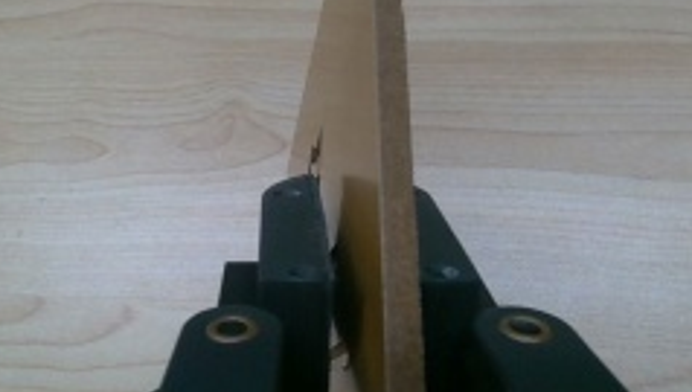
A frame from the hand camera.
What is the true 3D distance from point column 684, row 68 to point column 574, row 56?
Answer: 1.3 inches
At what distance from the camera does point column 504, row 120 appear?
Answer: 8.4 inches
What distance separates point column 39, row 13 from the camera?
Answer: 9.7 inches
